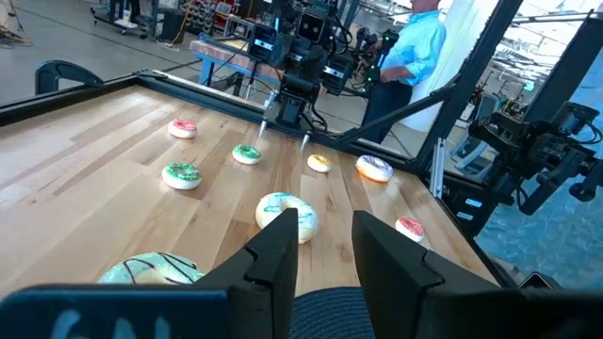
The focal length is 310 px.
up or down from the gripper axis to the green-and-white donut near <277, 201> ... down
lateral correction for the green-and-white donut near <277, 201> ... left
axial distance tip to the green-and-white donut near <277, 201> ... 266 mm
